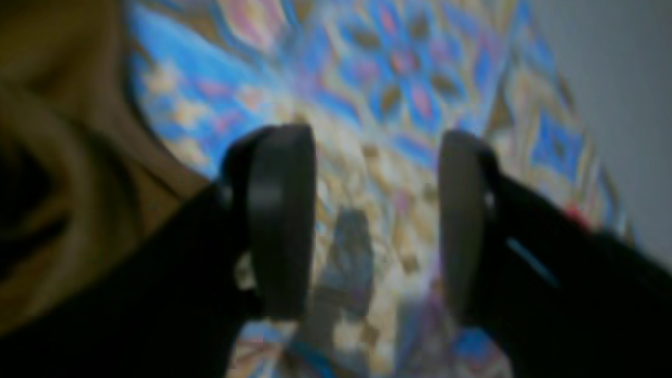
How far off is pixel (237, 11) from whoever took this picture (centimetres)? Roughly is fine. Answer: Approx. 20 cm
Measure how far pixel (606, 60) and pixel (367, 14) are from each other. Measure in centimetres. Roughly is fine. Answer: Approx. 13 cm
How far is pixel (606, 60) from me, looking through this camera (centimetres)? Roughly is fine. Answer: Approx. 23 cm
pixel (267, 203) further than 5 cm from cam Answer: Yes
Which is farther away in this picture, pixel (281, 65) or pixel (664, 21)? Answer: Pixel (664, 21)
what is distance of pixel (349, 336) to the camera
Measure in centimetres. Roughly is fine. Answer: Approx. 18 cm
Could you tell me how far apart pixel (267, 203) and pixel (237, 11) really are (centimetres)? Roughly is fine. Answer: Approx. 15 cm
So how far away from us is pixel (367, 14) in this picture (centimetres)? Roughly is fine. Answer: Approx. 21 cm
